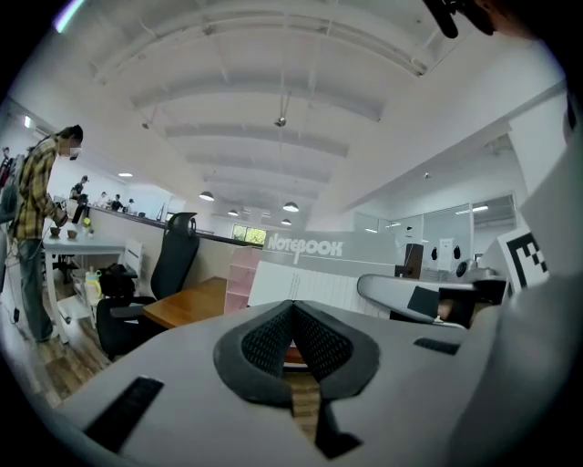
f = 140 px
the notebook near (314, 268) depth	18 cm.
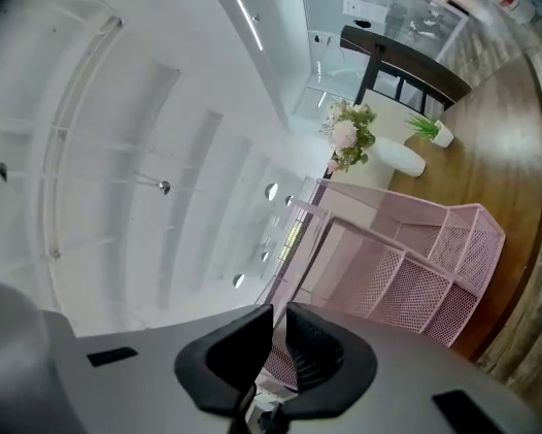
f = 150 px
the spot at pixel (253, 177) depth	529 cm.
